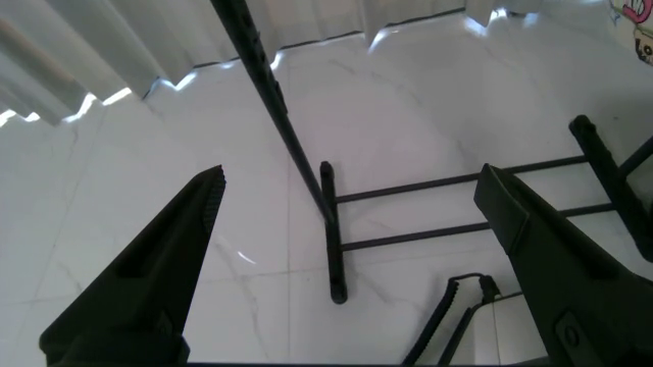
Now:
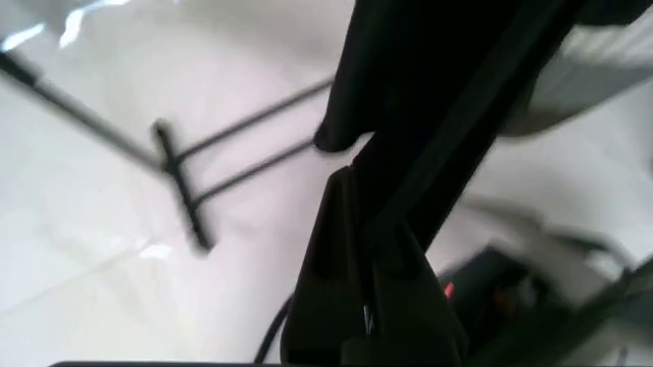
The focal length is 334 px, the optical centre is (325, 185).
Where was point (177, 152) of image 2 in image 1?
[335, 195]
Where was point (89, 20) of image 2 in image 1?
[287, 61]
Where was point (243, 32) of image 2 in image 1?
[422, 99]
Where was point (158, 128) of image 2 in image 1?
[323, 171]
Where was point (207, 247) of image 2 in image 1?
[343, 297]
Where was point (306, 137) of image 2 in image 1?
[467, 219]
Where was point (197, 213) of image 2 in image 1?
[338, 261]
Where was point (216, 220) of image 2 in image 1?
[354, 275]
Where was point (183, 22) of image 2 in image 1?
[367, 79]
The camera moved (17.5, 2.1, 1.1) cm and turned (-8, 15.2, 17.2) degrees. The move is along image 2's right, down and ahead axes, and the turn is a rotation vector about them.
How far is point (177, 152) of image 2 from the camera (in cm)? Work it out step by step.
In image 1: (335, 195)
Lens distortion: small
Corrected for the turn = (335, 195) rotated by (8, -15.2, -17.2) degrees = (241, 158)
Disparity in x = 241 - 177 = 64 px
Pixels from centre = 241 - 325 = -84 px
Depth = (focal length * move right - pixels from centre * move ahead) / disparity = (334 * 17.5 - (-84) * 1.1) / 64 = (5845 - (-92.4)) / 64 = 5937.4 / 64 = 92.8 cm
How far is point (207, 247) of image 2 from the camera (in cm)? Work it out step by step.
In image 1: (343, 297)
Lens distortion: small
Corrected for the turn = (343, 297) rotated by (8, -15.2, -17.2) degrees = (280, 251)
Disparity in x = 280 - 207 = 73 px
Pixels from centre = 280 - 325 = -45 px
Depth = (focal length * move right - pixels from centre * move ahead) / disparity = (334 * 17.5 - (-45) * 1.1) / 73 = (5845 - (-49.5)) / 73 = 5894.5 / 73 = 80.7 cm
